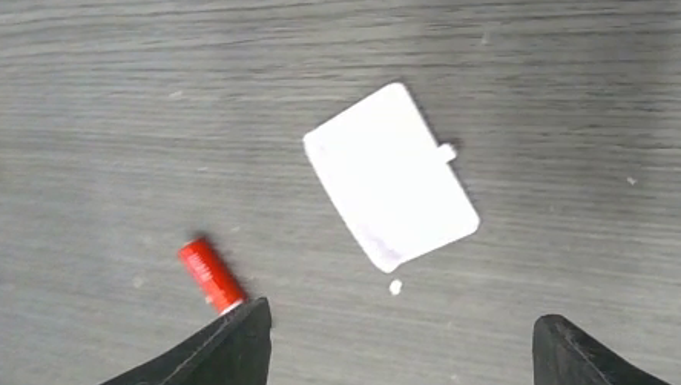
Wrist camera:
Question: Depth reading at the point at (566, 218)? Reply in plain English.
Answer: Maybe 18.0cm.

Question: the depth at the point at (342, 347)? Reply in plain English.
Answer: Depth: 23.5cm.

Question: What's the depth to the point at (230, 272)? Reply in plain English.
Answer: 24.7cm from the camera.

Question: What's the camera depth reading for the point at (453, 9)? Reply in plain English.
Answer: About 17.6cm.

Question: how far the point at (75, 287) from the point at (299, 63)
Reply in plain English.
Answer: Best guess: 15.6cm.

